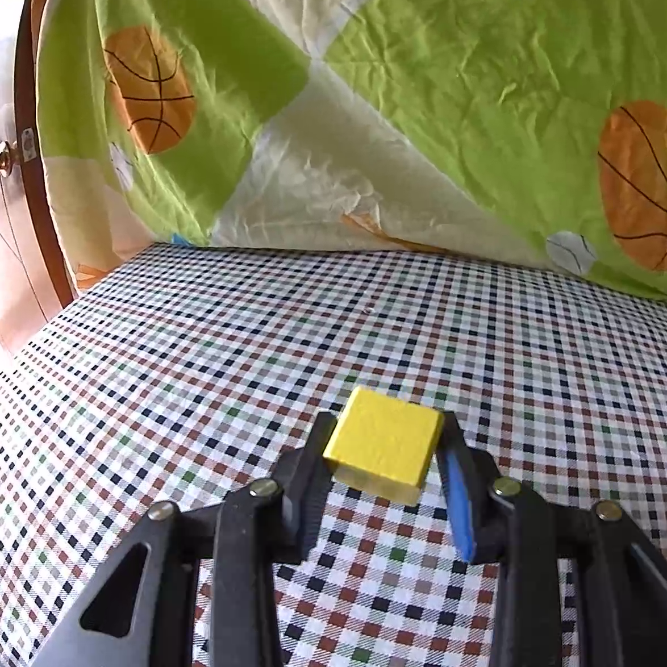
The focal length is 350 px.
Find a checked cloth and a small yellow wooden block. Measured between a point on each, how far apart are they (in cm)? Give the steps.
Checked cloth: pixel (172, 382), depth ~ 19.8 cm
Small yellow wooden block: pixel (380, 446), depth ~ 9.2 cm
Difference in the image plane ~ 14.0 cm
Depth difference = 19.8 - 9.2 = 10.6 cm
Total distance = sqrt(difference in the image plane**2 + depth difference**2) = sqrt(14.0**2 + 10.6**2) = 17.6 cm
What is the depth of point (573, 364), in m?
0.230
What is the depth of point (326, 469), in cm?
9.1
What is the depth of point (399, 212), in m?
0.314
